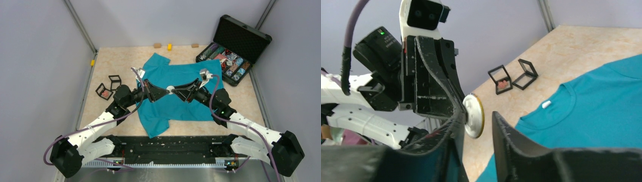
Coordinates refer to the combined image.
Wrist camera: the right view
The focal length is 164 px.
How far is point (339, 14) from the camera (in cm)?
54.9
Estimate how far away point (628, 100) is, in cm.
37.3
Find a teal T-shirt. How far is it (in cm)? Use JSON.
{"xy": [593, 110], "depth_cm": 40.0}
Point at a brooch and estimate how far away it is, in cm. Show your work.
Location: (473, 115)
Edges: (472, 93), (476, 138)
Span in the image = sqrt((476 - 472)^2 + (138 - 93)^2) = 45 px
Physical span: about 4.1 cm
Depth = focal length * physical span / span in the image = 164 * 4.1 / 45 = 14.9 cm
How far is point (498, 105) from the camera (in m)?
0.607
